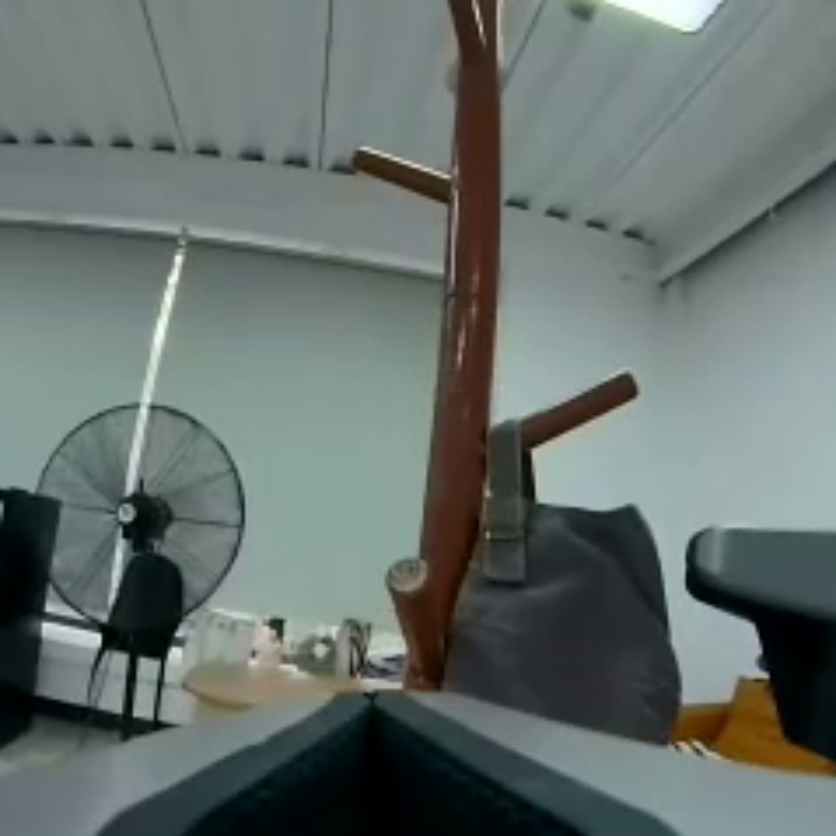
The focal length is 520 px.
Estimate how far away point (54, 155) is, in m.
2.50
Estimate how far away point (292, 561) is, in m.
2.63
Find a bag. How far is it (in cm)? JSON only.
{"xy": [561, 606], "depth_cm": 21.0}
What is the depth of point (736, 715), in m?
1.69
